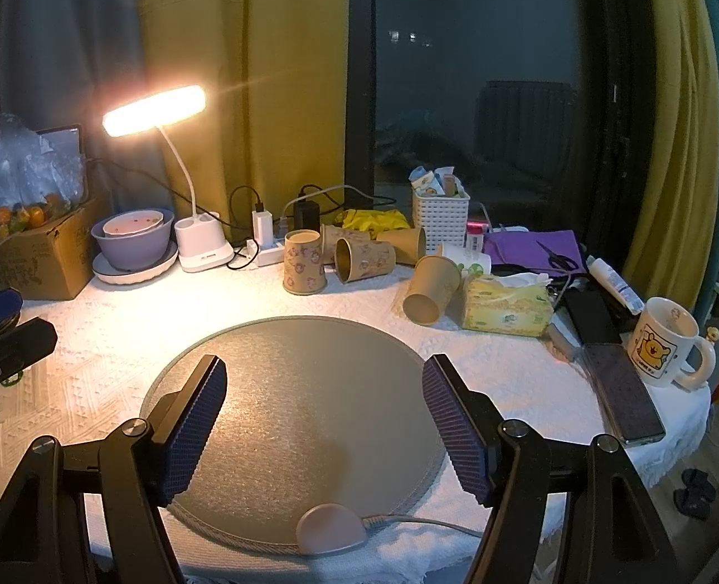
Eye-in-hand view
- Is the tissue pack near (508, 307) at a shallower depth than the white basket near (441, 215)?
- yes
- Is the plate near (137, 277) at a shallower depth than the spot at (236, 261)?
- yes
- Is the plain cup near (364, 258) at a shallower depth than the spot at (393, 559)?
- no
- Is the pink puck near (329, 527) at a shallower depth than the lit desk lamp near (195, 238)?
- yes
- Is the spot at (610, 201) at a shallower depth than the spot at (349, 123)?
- no
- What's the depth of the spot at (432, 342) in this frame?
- 42.5 cm
